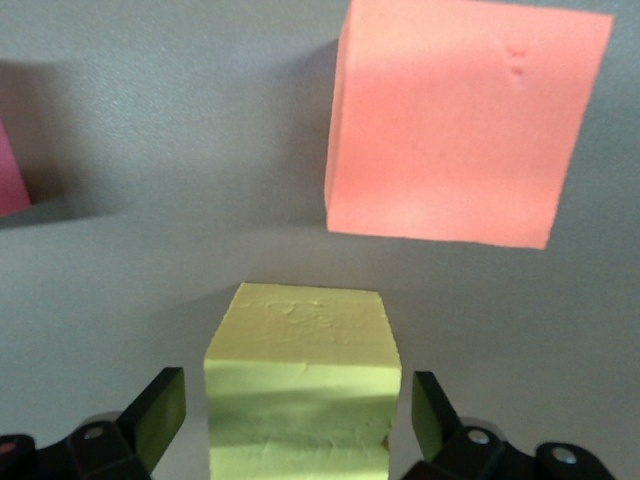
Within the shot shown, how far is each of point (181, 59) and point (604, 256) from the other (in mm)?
196

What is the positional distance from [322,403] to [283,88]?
11.6 cm

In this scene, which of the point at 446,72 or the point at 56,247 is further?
the point at 56,247

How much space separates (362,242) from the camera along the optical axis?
17.0cm

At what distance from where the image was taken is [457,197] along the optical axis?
103 millimetres

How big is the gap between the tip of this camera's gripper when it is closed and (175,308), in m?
0.069

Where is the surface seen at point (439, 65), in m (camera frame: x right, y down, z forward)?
(0.028, -0.043, 0.093)

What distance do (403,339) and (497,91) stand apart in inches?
4.81

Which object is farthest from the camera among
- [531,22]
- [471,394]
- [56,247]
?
[471,394]

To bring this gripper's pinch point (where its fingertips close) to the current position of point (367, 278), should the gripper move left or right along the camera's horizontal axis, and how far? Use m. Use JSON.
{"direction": "right", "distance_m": 0.030}

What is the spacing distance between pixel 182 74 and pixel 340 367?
124 mm

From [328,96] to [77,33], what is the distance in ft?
0.322

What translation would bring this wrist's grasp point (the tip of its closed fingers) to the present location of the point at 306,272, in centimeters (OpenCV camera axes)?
(0.3, -5.0, 1.0)

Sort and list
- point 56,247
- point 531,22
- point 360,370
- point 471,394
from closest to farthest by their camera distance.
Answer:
point 531,22, point 360,370, point 56,247, point 471,394

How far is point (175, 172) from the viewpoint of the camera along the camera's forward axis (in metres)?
0.162

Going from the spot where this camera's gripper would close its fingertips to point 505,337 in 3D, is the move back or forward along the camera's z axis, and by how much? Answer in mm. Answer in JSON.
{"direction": "forward", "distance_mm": 19}

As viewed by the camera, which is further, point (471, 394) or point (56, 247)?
point (471, 394)

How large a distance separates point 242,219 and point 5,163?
97mm

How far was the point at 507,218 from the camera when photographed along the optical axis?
105 millimetres

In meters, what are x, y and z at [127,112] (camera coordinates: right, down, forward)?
(-0.079, -0.053, 0.154)

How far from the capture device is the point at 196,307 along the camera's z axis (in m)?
0.181

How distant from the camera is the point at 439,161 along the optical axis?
0.100m

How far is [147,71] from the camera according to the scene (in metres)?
0.150

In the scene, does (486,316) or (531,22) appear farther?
(486,316)

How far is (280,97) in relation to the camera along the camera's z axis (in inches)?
5.99

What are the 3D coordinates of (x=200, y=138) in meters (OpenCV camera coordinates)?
(-0.050, -0.043, 0.157)

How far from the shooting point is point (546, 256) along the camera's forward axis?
0.559ft
